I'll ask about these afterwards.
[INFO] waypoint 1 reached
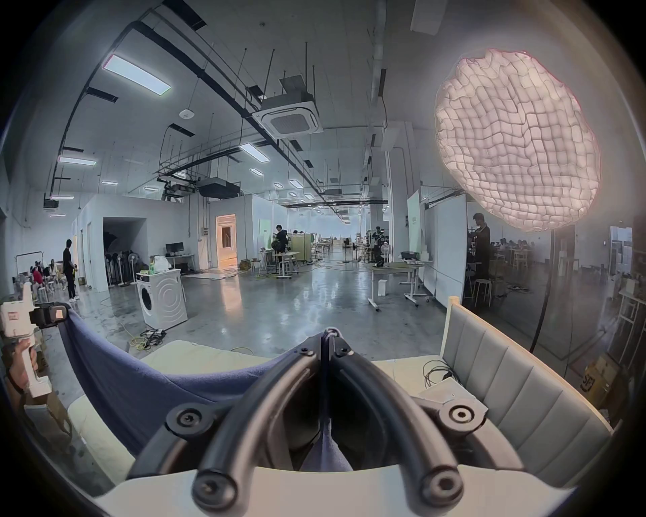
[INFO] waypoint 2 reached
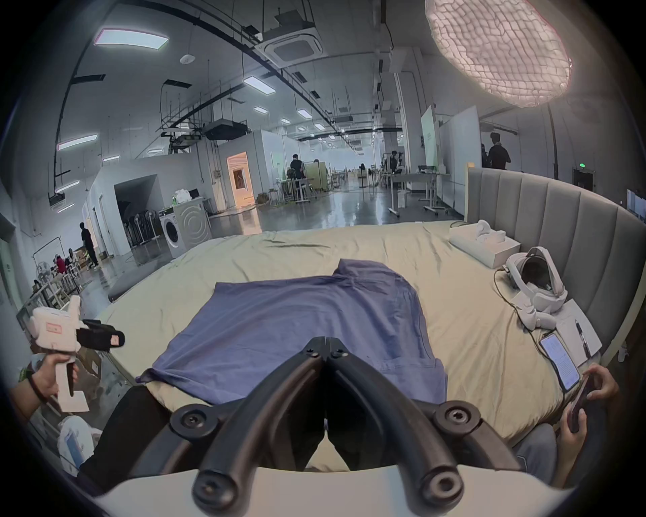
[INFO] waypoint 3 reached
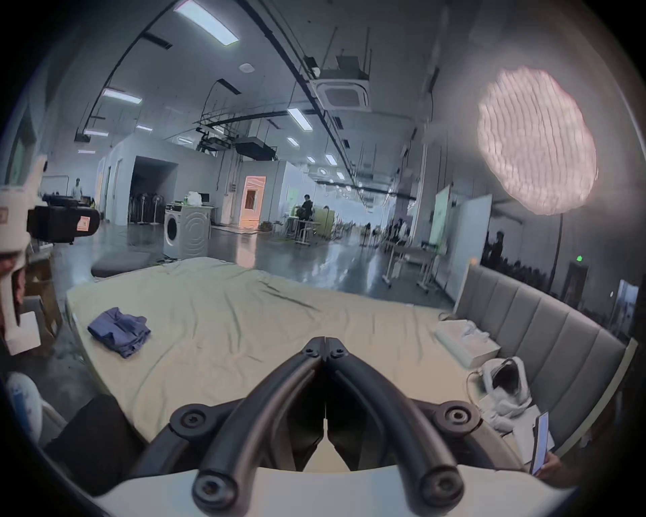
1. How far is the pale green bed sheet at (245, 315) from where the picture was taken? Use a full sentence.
The pale green bed sheet at (245, 315) is at a depth of 0.72 m.
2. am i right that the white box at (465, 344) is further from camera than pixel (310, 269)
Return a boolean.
false
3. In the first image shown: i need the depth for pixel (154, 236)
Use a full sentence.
From where the picture was taken, pixel (154, 236) is about 4.98 m away.
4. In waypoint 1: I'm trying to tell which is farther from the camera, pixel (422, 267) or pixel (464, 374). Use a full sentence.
Of pixel (422, 267) and pixel (464, 374), the camera is farther from pixel (422, 267).
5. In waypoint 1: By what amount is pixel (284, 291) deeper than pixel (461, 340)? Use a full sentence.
Pixel (284, 291) sits deeper in the scene than pixel (461, 340), by 3.44 m.
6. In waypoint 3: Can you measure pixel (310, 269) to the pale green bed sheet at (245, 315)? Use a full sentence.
distance from pixel (310, 269) to the pale green bed sheet at (245, 315) is roughly 2.83 m
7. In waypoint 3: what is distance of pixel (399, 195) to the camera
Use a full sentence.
The estimated depth of pixel (399, 195) from the camera is 6.53 m.
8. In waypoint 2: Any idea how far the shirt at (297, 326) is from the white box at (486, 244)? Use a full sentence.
Measured point to point, the shirt at (297, 326) and the white box at (486, 244) are 0.74 m apart.
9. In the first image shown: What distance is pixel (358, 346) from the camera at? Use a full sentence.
Seen from the camera, pixel (358, 346) lies at a depth of 1.99 m.
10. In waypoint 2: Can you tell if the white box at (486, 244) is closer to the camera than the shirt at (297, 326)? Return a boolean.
false
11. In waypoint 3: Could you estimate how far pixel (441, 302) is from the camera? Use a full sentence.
Pixel (441, 302) is at a depth of 2.69 m.
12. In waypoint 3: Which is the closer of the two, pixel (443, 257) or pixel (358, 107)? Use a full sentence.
Depth-wise, of pixel (443, 257) and pixel (358, 107), the nearer is pixel (358, 107).
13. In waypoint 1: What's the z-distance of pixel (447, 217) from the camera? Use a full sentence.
The picture puts pixel (447, 217) at a depth of 2.36 m.
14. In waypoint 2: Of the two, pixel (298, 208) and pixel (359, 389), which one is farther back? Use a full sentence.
Between pixel (298, 208) and pixel (359, 389), the greater distance from the camera belongs to pixel (298, 208).
